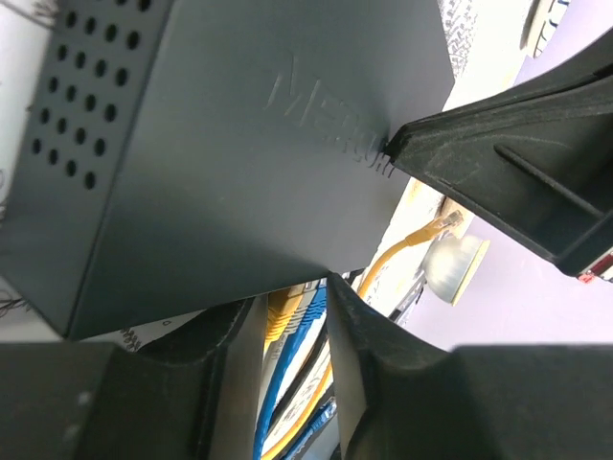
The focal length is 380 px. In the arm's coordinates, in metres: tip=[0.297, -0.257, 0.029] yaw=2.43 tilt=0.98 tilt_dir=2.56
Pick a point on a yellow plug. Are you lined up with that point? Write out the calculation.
Yellow plug: at (283, 314)
Going straight down, the gripper lands at: (295, 278)
Gap right in the picture ≈ -0.014 m
Gap up in the picture ≈ -0.004 m
Picture right, in the arm's axes = (cos(yaw), sin(yaw)) = (cos(2.43), sin(2.43)) = (-0.757, 0.653)
Picture up, in the arm's axes = (-sin(yaw), cos(yaw)) = (-0.653, -0.757)
Move = gap right · picture right + gap up · picture up = -0.014 · (-0.757, 0.653) + (-0.004) · (-0.653, -0.757) = (0.013, -0.006) m
New position = tip + move = (0.297, -0.257) + (0.013, -0.006) = (0.310, -0.263) m
Length of the move = √(0.013² + (-0.006)²) = 0.014 m
Lined up (within 0.02 m)? 0.014 < 0.02, so yes
